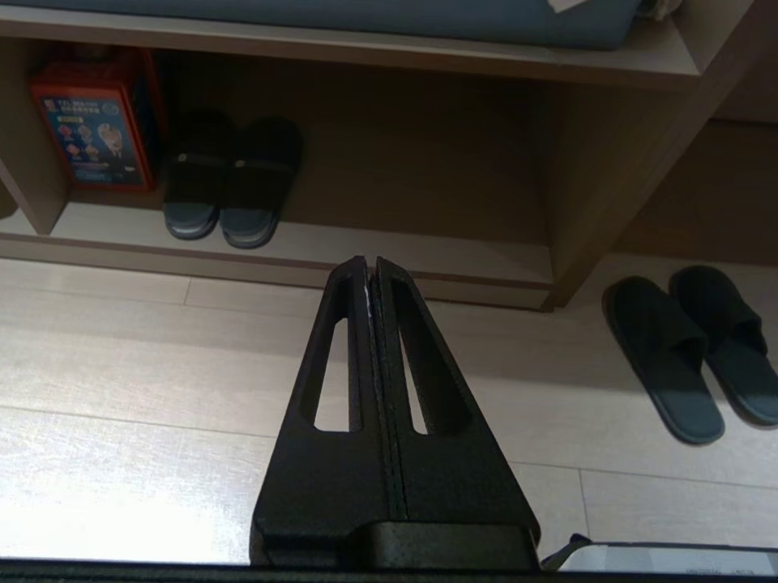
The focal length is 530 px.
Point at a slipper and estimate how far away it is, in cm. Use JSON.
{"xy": [704, 290], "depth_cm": 83.7}
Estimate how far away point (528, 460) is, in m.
0.720
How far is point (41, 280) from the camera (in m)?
0.848
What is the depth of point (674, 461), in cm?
72.3
